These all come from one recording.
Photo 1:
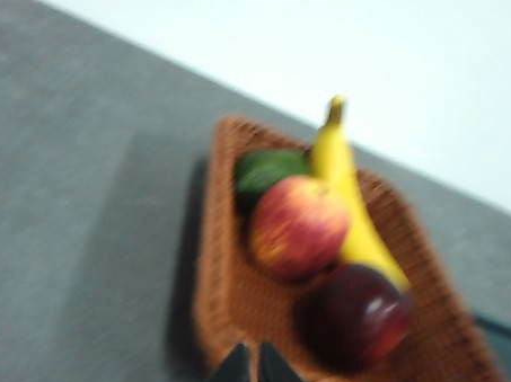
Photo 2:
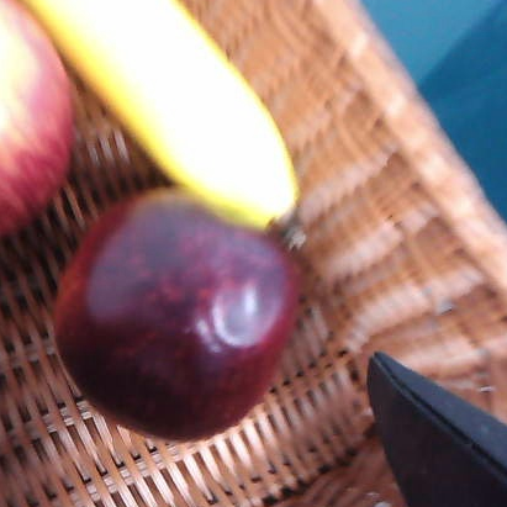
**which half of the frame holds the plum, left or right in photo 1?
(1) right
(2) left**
(1) right

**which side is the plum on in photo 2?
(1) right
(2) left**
(2) left

